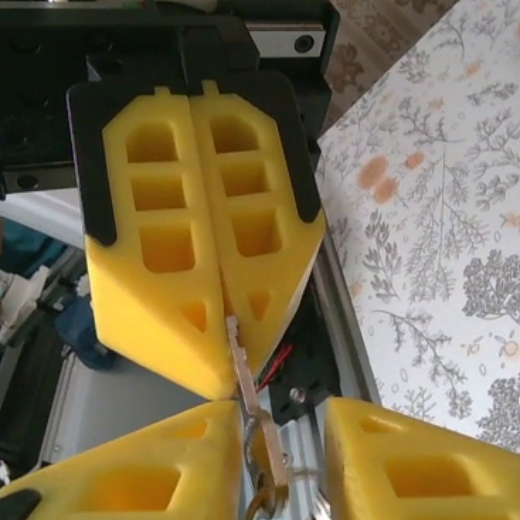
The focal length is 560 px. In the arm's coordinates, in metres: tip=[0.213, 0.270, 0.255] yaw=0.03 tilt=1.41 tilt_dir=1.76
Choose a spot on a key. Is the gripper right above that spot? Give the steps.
Key: pixel (269, 455)
Spot straight below the gripper: right of the picture
Offset right in the picture ≈ -0.001 m
Offset up in the picture ≈ -0.006 m
Picture right, in the arm's axes = (cos(yaw), sin(yaw)) = (cos(0.03), sin(0.03)) = (1.000, 0.030)
Picture up, in the arm's axes = (-sin(yaw), cos(yaw)) = (-0.030, 1.000)
Move = offset right × picture right + offset up × picture up = -0.001 × (1.000, 0.030) + (-0.006) × (-0.030, 1.000) = (-0.001, -0.006) m
Goal = tip + move = (0.213, 0.270) + (-0.001, -0.006) = (0.212, 0.264) m
Length of the move = √((-0.001)² + (-0.006)²) = 0.006 m
Lined up (within 0.02 m)? 0.006 < 0.02, so yes
